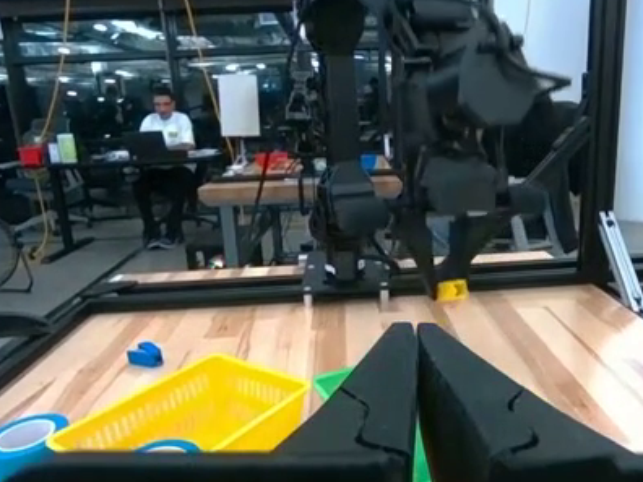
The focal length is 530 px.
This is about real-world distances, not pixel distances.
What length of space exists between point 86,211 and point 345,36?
4168 mm

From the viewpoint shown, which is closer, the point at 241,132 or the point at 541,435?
the point at 541,435

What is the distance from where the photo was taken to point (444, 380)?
7.8 cm

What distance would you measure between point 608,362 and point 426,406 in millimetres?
510

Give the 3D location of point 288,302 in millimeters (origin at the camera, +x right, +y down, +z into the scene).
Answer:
(-45, 88, 751)

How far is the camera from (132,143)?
3.602 meters

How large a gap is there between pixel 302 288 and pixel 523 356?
0.317m

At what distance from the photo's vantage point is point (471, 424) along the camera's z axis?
65mm

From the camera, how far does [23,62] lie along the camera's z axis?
4161 millimetres

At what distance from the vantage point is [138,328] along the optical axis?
70.0 centimetres

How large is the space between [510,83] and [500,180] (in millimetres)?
80

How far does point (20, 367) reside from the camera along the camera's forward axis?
59.9cm

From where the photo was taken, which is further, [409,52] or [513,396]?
[409,52]

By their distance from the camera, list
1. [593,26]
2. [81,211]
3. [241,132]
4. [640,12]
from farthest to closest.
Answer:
1. [81,211]
2. [640,12]
3. [241,132]
4. [593,26]

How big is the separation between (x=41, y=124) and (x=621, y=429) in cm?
461.4

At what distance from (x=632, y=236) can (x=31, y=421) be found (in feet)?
11.613

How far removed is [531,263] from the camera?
0.778 metres

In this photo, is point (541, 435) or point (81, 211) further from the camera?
point (81, 211)

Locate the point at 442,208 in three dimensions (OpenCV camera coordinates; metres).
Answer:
(0.102, -0.027, 0.436)

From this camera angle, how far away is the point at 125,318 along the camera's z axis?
0.736m

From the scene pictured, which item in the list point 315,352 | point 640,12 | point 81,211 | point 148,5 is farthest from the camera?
point 81,211

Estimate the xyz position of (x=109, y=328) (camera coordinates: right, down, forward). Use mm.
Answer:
(-273, 115, 707)

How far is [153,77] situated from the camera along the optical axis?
419.0 centimetres
